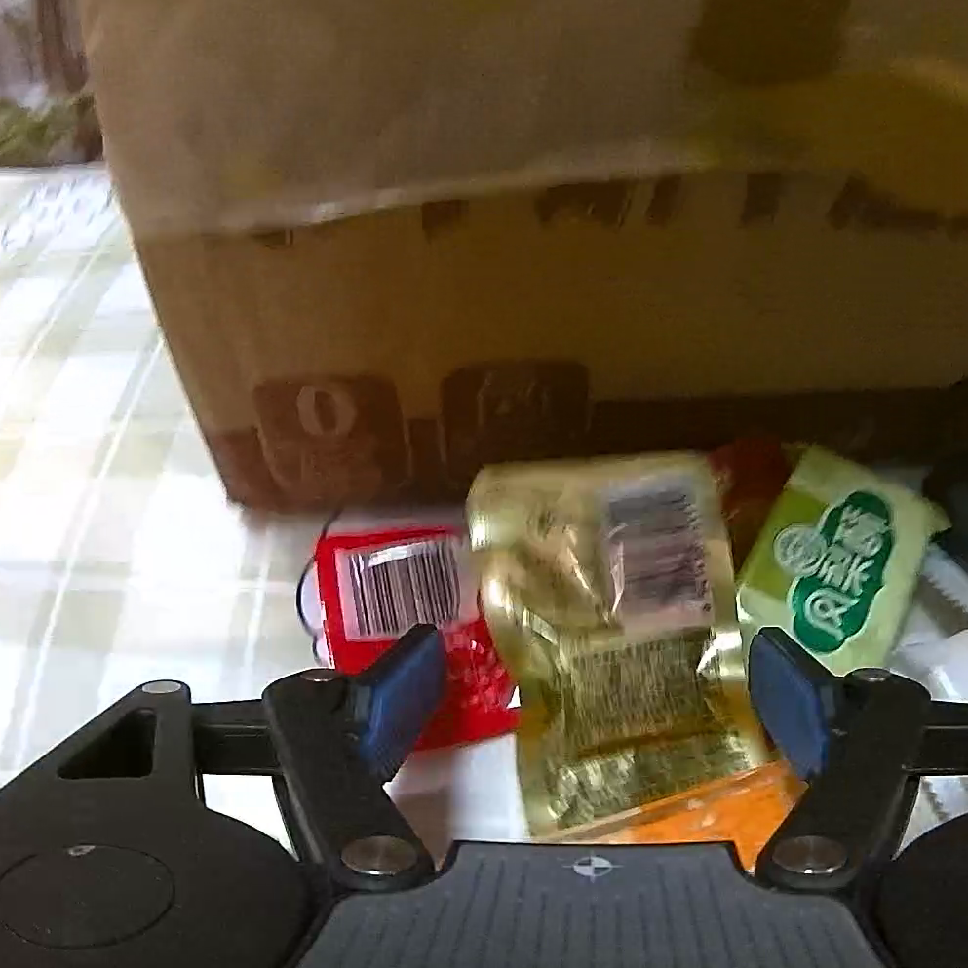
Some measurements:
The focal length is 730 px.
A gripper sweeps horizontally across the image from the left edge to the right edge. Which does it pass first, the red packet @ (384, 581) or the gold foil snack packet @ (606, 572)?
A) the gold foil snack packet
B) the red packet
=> B) the red packet
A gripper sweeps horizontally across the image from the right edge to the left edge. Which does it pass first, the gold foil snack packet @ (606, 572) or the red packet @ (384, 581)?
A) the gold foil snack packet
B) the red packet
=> A) the gold foil snack packet
